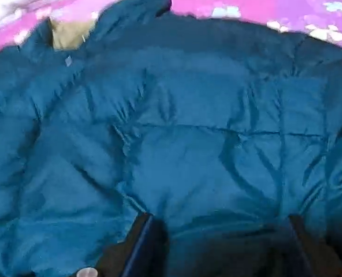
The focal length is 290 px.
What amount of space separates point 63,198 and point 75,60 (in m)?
0.154

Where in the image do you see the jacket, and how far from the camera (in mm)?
(183, 131), 143 mm

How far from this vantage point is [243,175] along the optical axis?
0.124m

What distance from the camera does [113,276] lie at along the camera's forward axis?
0.076 m

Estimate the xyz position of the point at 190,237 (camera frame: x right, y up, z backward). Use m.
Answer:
(0.007, -0.041, -0.113)

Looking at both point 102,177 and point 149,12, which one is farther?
point 149,12

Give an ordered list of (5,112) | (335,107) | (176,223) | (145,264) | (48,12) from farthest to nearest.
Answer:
1. (48,12)
2. (5,112)
3. (335,107)
4. (176,223)
5. (145,264)

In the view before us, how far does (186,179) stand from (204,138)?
2.3cm

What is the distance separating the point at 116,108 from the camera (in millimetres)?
162

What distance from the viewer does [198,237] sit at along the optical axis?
112 millimetres

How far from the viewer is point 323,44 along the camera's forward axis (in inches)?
7.82

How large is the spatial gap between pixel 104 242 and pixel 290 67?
0.164 meters

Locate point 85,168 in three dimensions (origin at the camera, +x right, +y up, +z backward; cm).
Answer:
(-4.4, -1.5, -14.0)

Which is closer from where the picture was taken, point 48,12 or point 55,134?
point 55,134

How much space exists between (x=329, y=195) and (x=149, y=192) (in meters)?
0.082

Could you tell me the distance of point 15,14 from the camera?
0.532 metres

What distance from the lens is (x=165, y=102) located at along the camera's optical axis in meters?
0.157

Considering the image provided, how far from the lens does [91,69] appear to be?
205 mm
